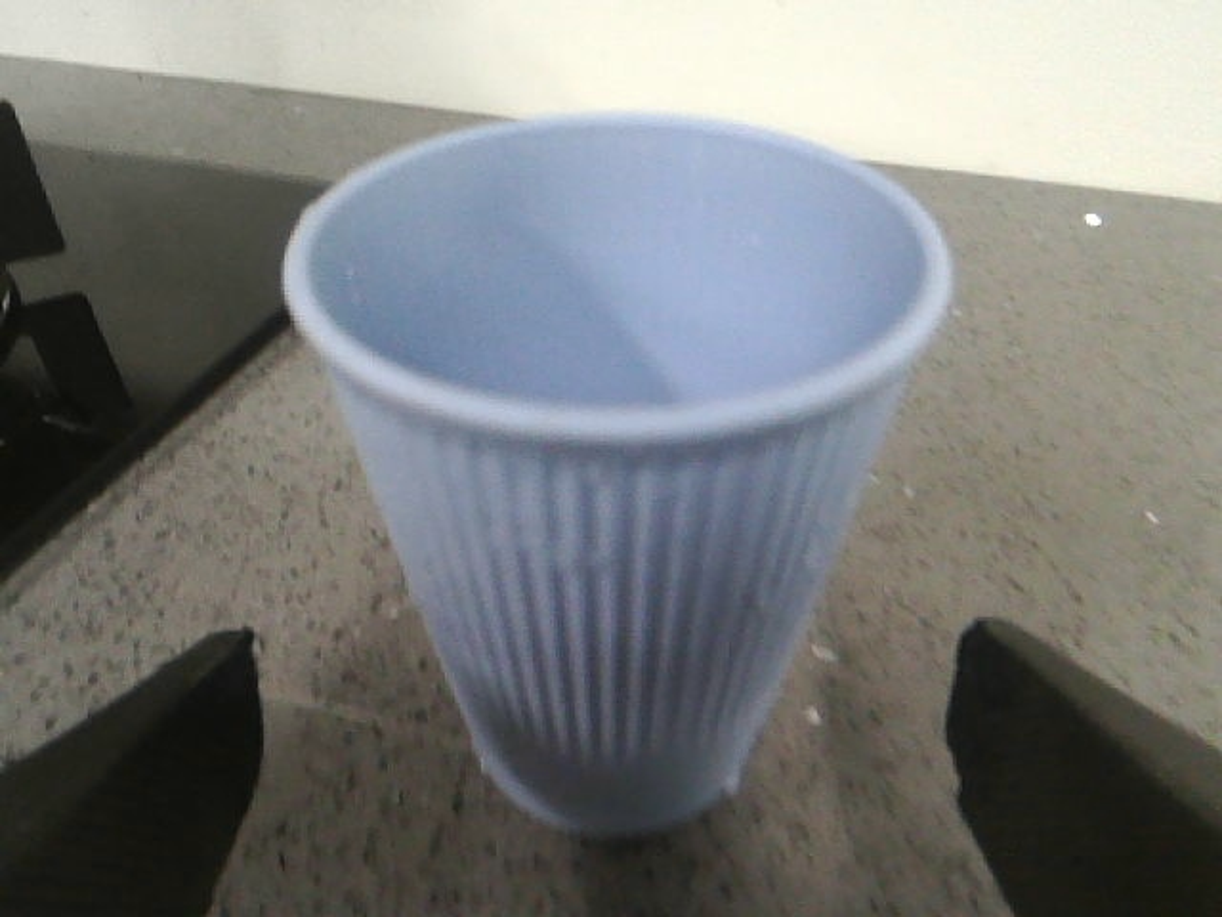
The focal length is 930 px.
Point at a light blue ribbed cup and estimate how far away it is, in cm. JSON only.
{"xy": [621, 342], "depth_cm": 16.5}
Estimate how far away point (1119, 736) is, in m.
0.08
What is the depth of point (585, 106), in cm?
42.3
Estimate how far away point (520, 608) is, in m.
0.11
